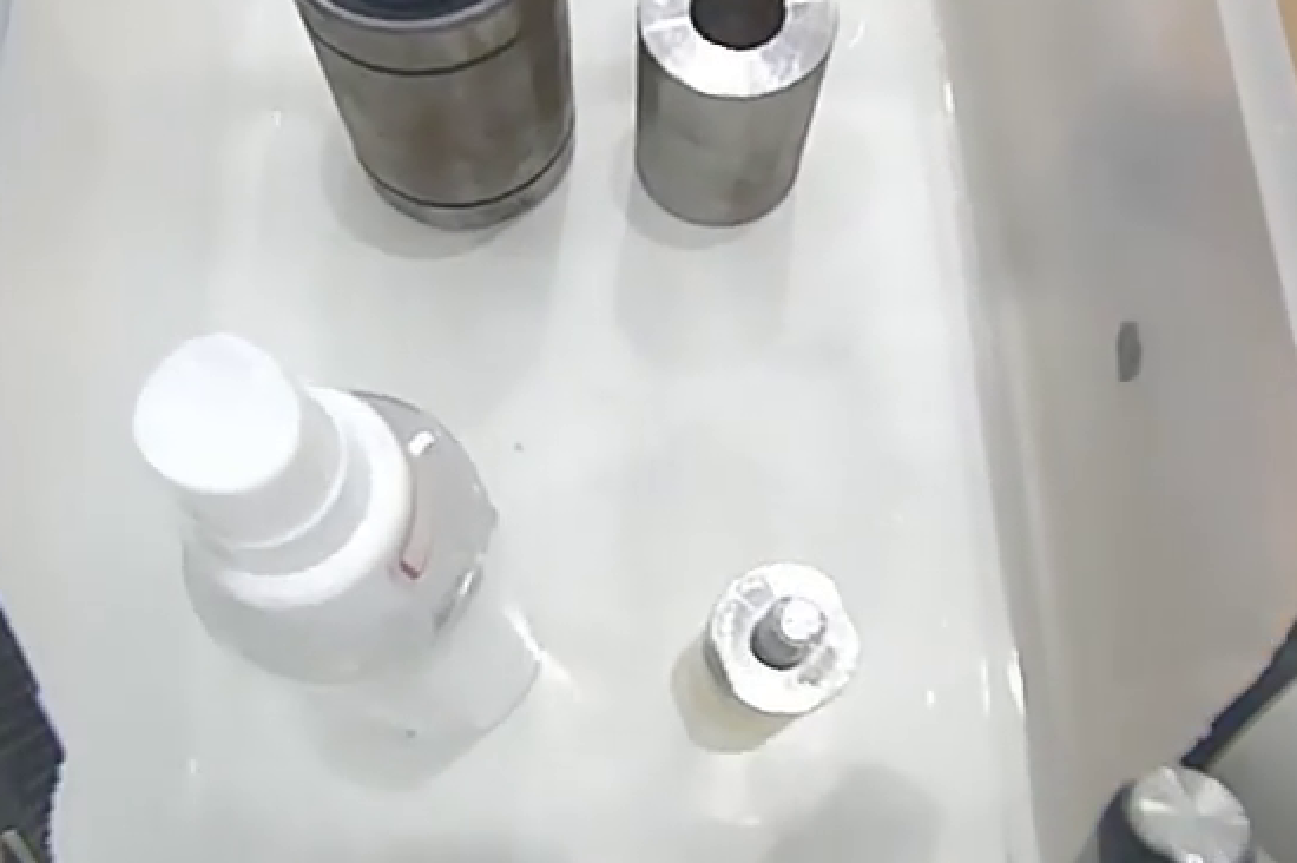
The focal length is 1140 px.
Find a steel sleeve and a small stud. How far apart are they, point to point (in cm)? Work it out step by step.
Steel sleeve: at (732, 78), depth ≈ 20.9 cm
Small stud: at (762, 661), depth ≈ 18.7 cm
Gap in the image plane ≈ 10.5 cm
Depth gap = 20.9 − 18.7 = 2.2 cm
Total distance = √(gap in the image plane² + depth gap²) = √(10.5² + 2.2²) = 10.7 cm
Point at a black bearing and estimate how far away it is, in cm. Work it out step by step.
Position in the image: (432, 1)
Edge pixels: (301, 25), (569, 4)
Apparent span = √((569 − 301)² + (25 − 4)²) = 269 px
Real span ≈ 4.8 cm
Distance from the camera = focal length × real span / apparent span = 1140 × 4.8 / 269 = 20.3 cm
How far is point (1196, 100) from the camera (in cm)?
16.5
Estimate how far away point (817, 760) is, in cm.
22.7
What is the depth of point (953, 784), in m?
0.225
